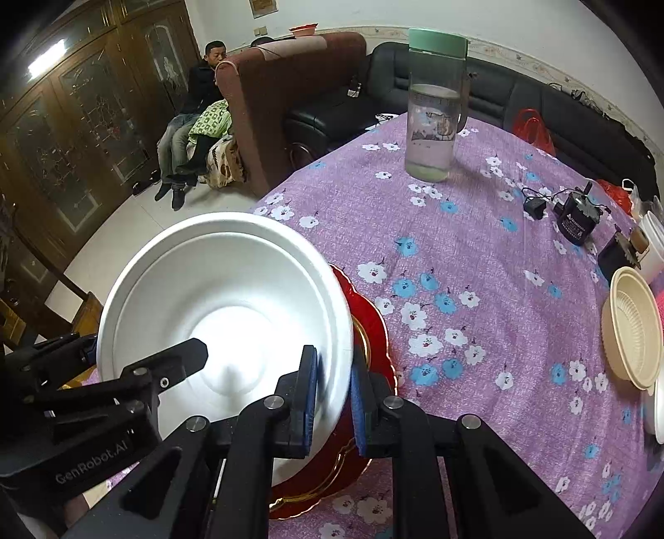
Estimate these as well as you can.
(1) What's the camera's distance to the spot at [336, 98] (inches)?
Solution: around 43.0in
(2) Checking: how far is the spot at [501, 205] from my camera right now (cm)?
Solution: around 27.3cm
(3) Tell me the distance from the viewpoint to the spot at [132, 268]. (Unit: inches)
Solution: around 5.0in
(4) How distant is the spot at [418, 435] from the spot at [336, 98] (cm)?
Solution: around 146.9cm
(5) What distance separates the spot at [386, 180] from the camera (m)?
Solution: around 0.311m
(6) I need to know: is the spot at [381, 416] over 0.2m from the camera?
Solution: no
